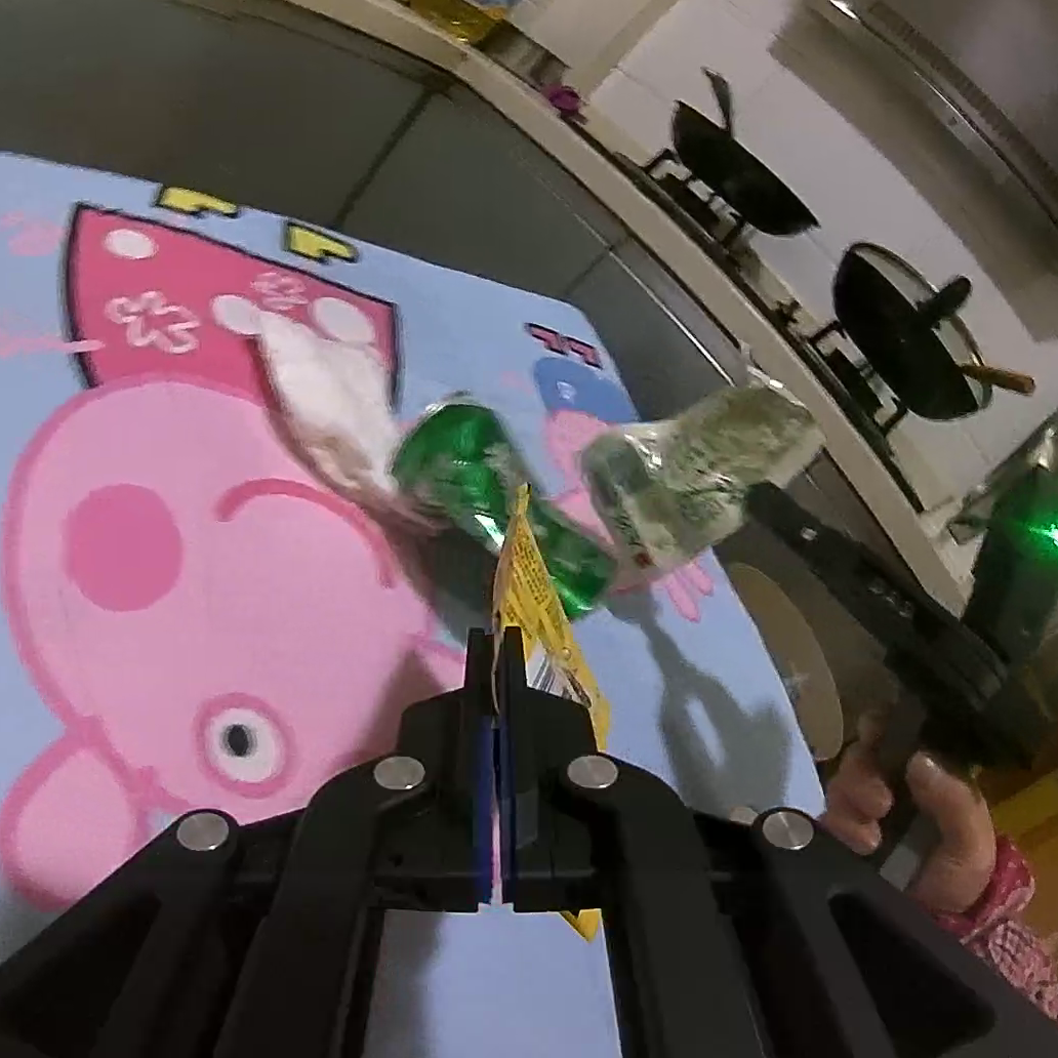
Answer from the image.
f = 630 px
the silver foil bag grasp width - 6.4 cm
